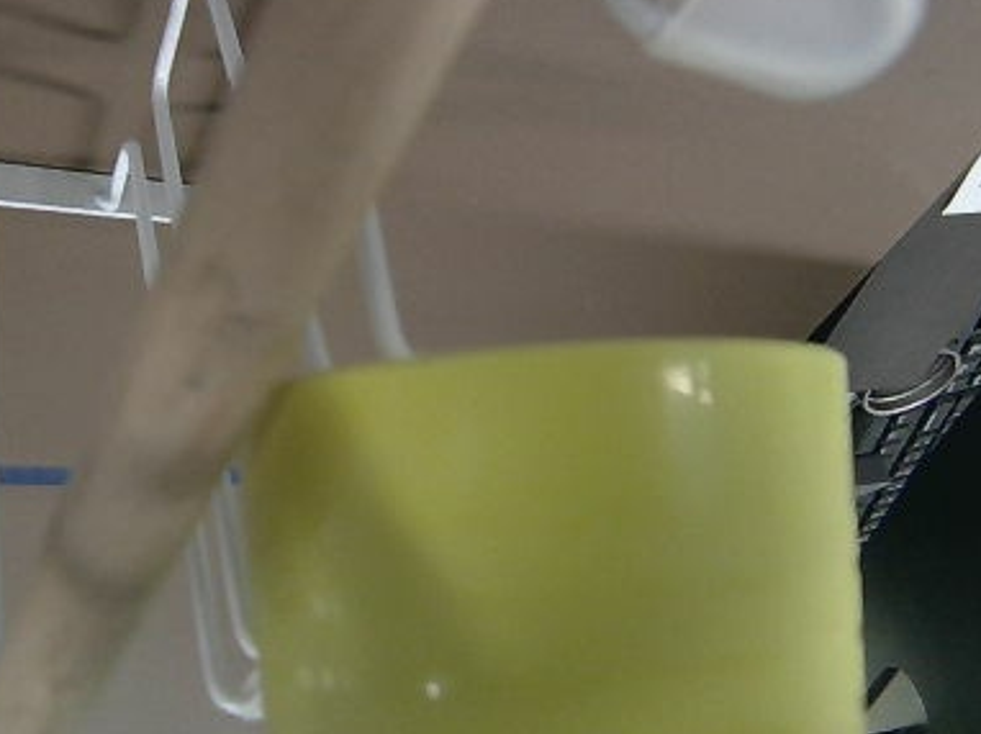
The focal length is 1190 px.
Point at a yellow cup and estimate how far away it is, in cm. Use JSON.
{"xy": [555, 599], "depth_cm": 10.2}
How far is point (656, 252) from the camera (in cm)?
40.2
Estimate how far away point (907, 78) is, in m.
0.372
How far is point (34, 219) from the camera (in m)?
0.312
